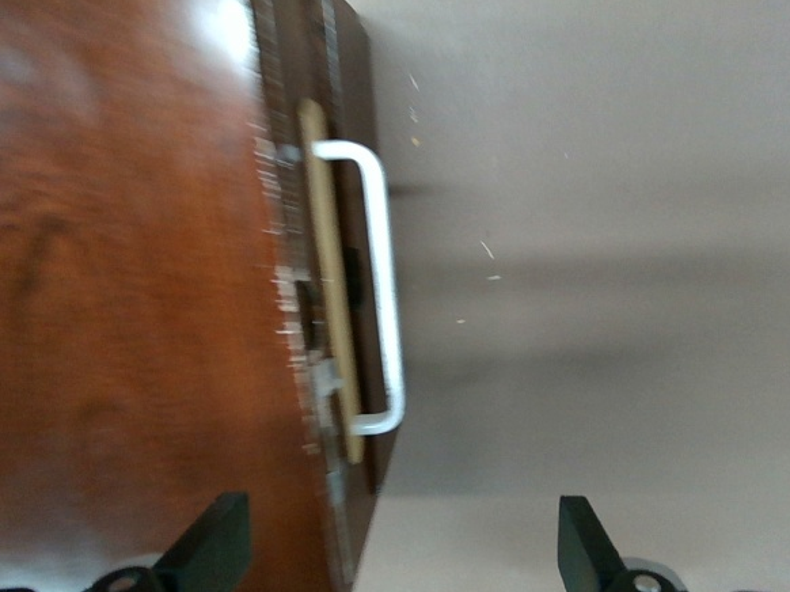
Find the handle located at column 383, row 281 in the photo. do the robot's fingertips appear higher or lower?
lower
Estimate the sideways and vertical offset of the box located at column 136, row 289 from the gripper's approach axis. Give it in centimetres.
12.6 centimetres to the left and 6.4 centimetres up
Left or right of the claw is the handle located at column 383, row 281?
left
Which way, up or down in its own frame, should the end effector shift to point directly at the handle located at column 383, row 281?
up
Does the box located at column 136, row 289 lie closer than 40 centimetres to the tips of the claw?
yes
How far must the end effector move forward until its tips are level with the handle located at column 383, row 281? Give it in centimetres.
approximately 11.8 centimetres
